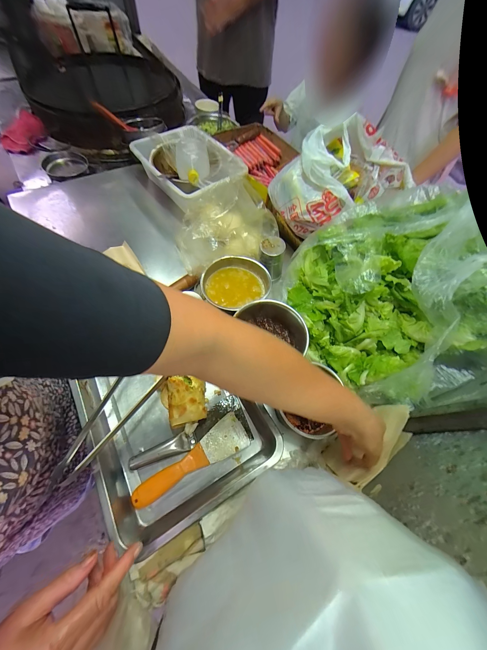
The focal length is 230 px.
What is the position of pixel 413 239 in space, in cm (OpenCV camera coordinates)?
(37.9, -19.0, 51.7)

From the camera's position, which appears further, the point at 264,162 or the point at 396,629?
the point at 264,162

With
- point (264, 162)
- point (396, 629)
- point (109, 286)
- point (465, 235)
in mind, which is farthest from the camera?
point (264, 162)

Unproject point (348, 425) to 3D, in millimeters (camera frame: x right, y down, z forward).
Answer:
(134, 128, 295)

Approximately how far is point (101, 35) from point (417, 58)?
910mm

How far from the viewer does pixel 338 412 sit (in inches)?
10.84

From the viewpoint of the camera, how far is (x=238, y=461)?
426 millimetres

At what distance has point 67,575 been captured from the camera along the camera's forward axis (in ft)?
0.779

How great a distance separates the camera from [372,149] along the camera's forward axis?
21.80 inches

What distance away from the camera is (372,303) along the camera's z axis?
471 millimetres

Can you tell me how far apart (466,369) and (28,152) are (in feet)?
3.917

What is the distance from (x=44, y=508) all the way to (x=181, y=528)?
1.069 feet

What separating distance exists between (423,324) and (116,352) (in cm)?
52.9

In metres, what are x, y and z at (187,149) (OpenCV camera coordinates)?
(-0.146, -0.455, 0.600)

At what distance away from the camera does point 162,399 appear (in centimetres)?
46.3

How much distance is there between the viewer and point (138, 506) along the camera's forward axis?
36.7 cm

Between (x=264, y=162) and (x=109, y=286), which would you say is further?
(x=264, y=162)

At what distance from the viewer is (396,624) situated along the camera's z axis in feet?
0.345

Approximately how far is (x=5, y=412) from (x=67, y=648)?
21.5cm

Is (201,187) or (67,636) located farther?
(201,187)

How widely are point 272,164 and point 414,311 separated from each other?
2.141 feet

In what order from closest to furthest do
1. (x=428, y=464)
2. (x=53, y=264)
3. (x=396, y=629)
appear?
(x=396, y=629)
(x=53, y=264)
(x=428, y=464)

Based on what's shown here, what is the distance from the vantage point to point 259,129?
29.50 inches
